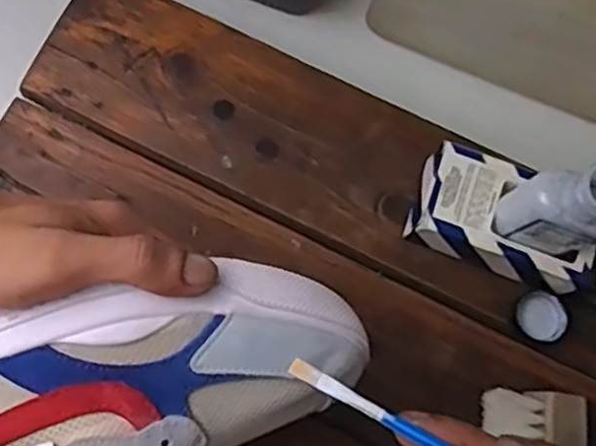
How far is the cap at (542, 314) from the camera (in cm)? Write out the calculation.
Edges: (514, 318), (569, 318)
Physical size ~ 3.1 cm
Size in the image = 569 - 514 = 55 px
Focal length ~ 710 px
Depth = focal length * physical size / size in the image = 710 * 3.1 / 55 = 40.0 cm
